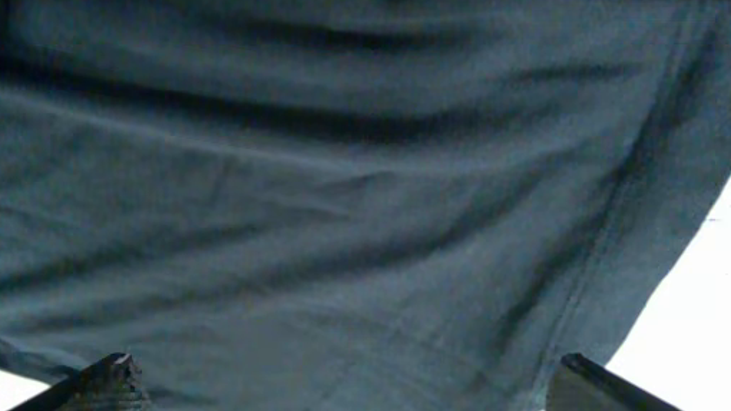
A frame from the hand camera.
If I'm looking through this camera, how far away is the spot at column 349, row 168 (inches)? 6.7in or so.
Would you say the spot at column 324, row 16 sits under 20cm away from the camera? Yes
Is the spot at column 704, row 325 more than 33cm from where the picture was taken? No
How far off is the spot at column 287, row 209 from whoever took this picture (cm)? Depth: 18.3cm.
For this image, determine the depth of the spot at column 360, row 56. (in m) It's 0.154m away.
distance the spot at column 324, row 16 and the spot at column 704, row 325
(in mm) Approximately 163mm.
